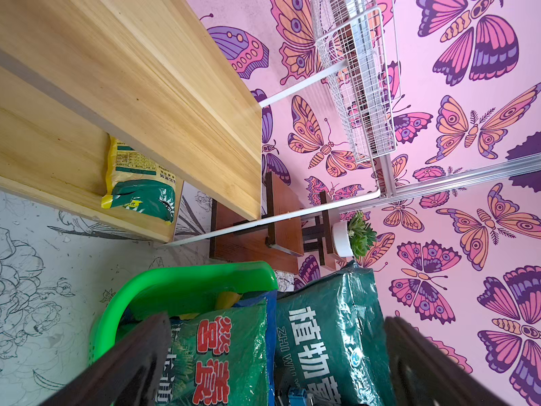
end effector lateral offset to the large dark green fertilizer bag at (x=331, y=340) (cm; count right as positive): +6.0
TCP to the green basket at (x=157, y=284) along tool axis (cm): 14.5
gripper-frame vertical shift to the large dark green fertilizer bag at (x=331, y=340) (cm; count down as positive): +15.5
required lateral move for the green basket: left
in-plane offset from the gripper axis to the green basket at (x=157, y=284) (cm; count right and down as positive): [-14.7, +12.6]
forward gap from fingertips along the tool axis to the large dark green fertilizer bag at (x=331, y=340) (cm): 9.5
